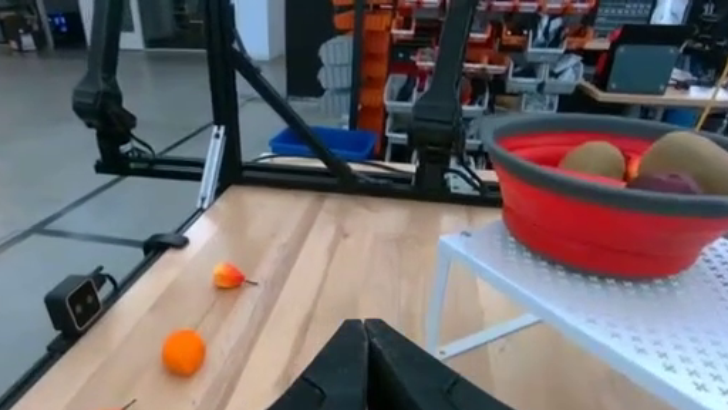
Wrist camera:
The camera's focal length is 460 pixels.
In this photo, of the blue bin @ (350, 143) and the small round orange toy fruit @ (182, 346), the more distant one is the blue bin.
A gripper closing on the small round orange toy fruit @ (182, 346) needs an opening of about 0.04 m.
